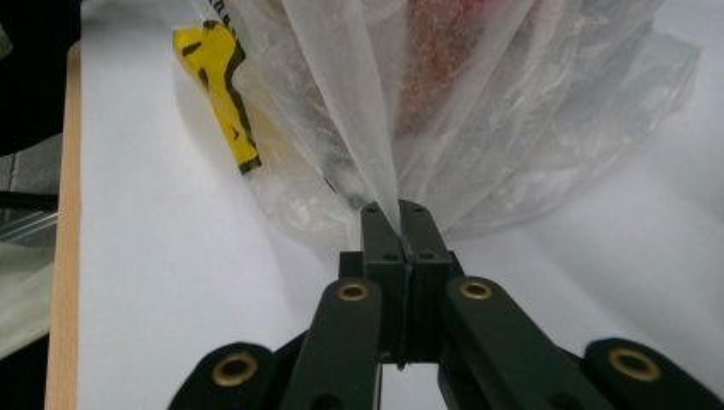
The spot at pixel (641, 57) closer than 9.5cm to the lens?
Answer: Nope
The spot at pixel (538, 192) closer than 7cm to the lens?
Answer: Nope
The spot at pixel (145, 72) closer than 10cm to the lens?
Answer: Nope
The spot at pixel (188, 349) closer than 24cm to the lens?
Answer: Yep
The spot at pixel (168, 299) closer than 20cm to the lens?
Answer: Yep
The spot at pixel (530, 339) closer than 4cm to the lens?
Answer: Nope
